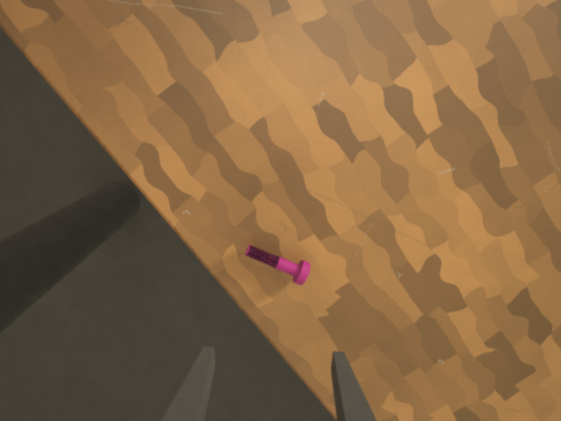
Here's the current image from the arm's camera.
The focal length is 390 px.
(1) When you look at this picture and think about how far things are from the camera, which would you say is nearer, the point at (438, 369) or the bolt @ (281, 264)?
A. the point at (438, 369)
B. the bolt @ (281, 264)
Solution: B
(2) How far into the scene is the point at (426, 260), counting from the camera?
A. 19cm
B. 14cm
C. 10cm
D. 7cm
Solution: A
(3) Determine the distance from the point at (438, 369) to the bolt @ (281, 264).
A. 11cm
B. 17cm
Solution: A
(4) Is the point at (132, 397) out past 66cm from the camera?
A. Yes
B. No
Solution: A
